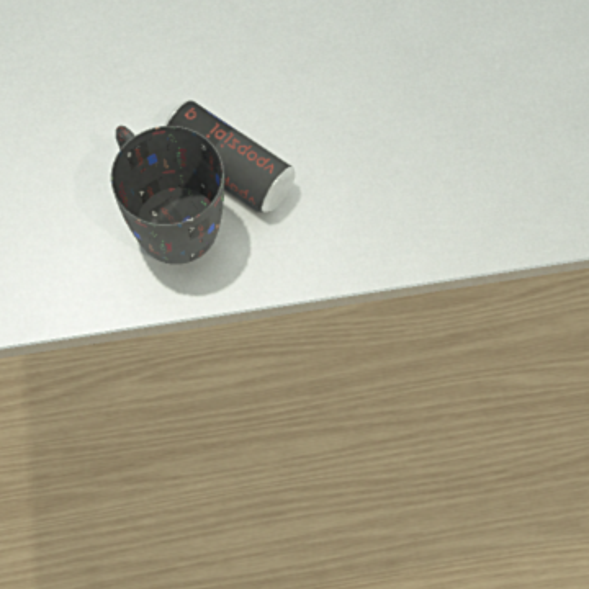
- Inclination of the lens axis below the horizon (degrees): 70
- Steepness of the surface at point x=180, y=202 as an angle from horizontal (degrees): 0
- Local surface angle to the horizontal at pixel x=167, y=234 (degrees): 88
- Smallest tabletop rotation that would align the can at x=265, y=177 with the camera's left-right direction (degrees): 36
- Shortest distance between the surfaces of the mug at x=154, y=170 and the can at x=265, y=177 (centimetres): 1
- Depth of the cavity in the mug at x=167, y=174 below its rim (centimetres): 11
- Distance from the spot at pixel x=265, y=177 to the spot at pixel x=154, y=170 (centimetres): 11
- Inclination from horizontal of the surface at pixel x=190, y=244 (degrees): 85
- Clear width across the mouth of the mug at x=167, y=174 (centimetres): 10
